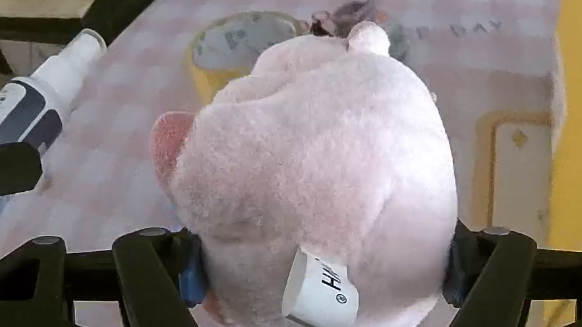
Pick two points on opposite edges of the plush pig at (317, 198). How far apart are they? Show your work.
Real span ≈ 5.5 cm
Endpoints: (199, 239), (451, 152)
Apparent span = √((451 - 199)² + (239 - 152)²) = 267 px
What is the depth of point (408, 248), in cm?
9.0
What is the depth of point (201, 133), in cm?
9.5
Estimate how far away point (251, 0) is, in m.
0.503
